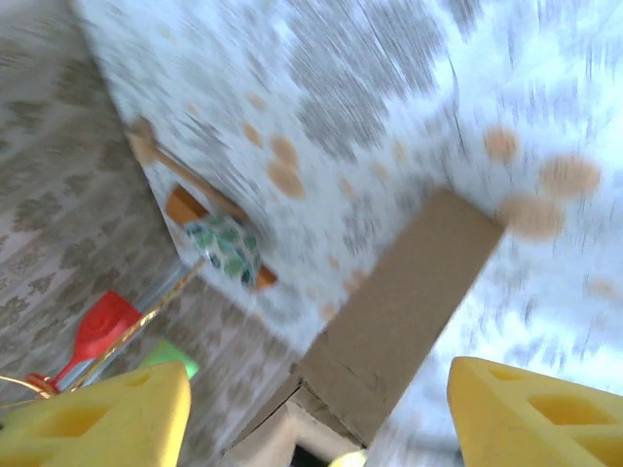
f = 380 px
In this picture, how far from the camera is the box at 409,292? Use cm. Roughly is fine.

22 cm

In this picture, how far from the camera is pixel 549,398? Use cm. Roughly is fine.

7 cm

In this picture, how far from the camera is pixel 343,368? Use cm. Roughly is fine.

19 cm

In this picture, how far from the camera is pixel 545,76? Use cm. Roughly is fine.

17 cm

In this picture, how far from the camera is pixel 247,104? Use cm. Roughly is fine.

32 cm

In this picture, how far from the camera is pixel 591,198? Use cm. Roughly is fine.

20 cm

